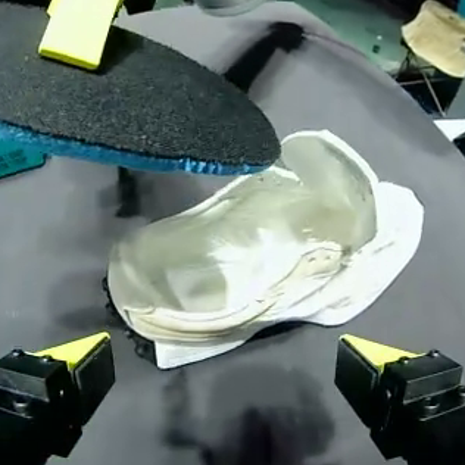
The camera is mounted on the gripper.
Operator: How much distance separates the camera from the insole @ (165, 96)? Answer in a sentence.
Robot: The image puts the insole @ (165, 96) at a depth of 96 mm.
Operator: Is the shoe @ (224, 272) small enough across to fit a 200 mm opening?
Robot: Yes.
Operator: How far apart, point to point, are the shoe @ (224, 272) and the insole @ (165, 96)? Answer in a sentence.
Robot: The actual distance between the shoe @ (224, 272) and the insole @ (165, 96) is close to 134 mm.
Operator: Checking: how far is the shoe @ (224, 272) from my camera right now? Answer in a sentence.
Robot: Relative to the camera, the shoe @ (224, 272) sits at a depth of 206 mm.
